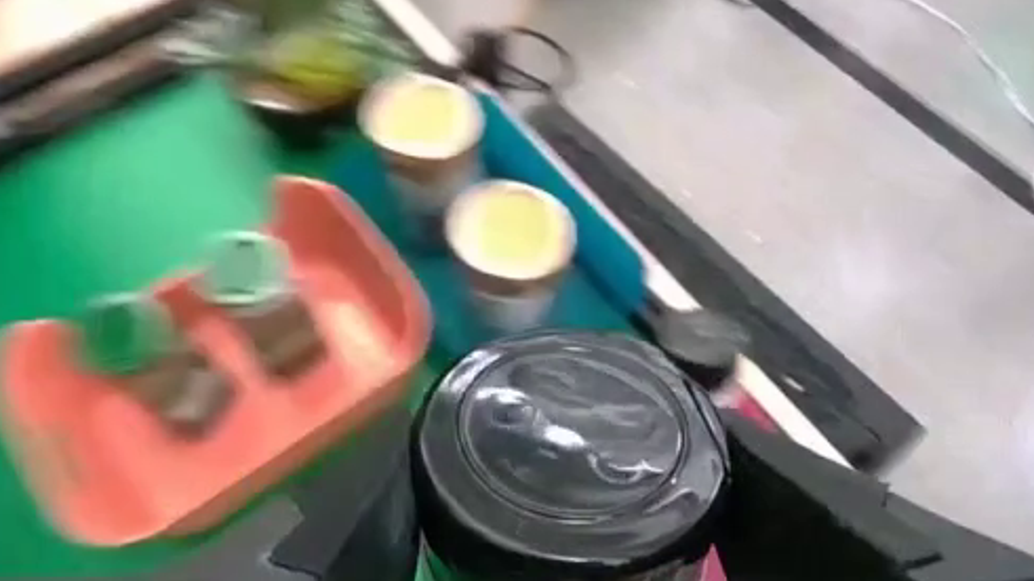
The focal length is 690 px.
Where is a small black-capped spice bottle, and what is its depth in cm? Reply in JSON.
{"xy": [567, 434], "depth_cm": 9.3}
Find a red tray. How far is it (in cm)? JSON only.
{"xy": [133, 485], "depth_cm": 39.9}
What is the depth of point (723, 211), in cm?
152.9
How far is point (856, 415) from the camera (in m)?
0.718
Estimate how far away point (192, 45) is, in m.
0.451
